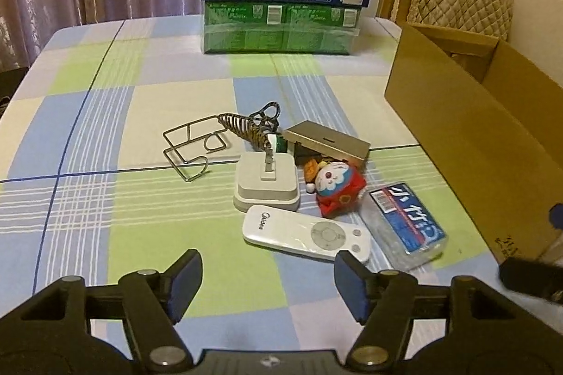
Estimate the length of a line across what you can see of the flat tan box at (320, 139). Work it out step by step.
Real span ≈ 9.0 cm
Opposite edges: (288, 127), (367, 157)
Apparent span = √((367 − 288)² + (157 − 127)²) = 85 px
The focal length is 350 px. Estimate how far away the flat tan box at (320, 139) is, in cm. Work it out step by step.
Depth = focal length × real span ÷ apparent span = 350 × 9.0 ÷ 85 = 37.1 cm
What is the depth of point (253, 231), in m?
0.301
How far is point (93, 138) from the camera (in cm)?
38.5
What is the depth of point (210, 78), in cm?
49.5
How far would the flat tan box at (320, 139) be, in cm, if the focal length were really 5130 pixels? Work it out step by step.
Depth = focal length × real span ÷ apparent span = 5130 × 9.0 ÷ 85 = 543.2 cm
